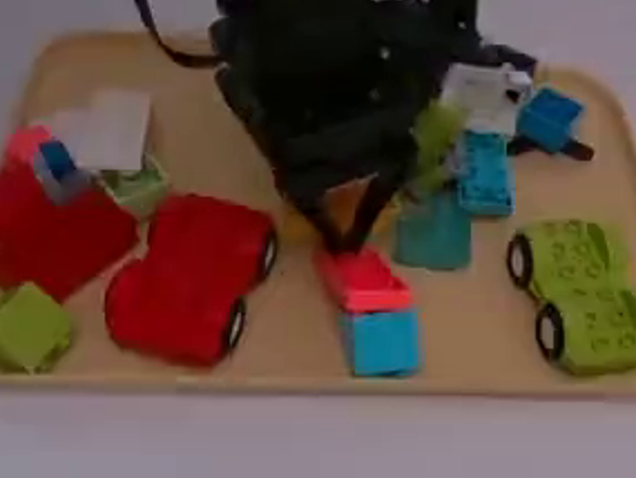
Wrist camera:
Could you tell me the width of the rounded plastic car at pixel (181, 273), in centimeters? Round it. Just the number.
6
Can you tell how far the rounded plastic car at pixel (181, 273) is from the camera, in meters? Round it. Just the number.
0.42
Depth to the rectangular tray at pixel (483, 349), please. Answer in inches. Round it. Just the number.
18
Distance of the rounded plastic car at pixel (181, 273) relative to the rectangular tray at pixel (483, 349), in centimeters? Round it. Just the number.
15
